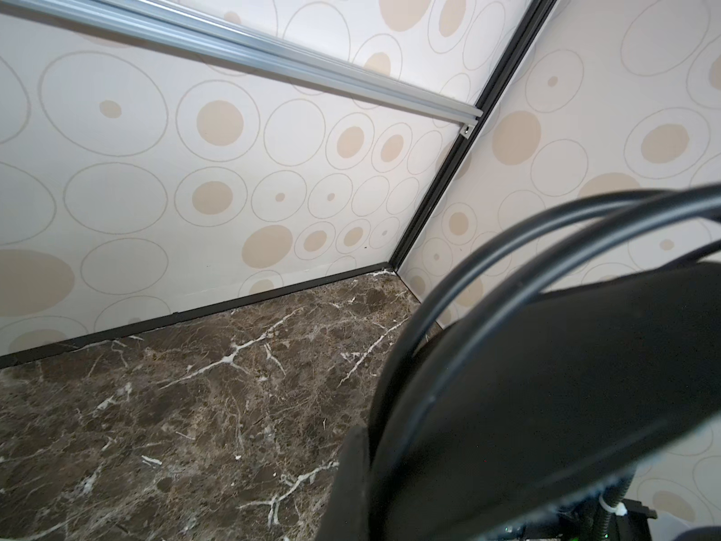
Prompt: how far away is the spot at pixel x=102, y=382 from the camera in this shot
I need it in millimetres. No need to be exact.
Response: 445 mm

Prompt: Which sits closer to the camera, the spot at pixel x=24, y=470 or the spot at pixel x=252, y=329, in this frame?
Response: The spot at pixel x=24, y=470

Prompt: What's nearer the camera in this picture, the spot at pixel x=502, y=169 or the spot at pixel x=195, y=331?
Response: The spot at pixel x=195, y=331

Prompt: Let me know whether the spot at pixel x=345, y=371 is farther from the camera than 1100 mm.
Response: No

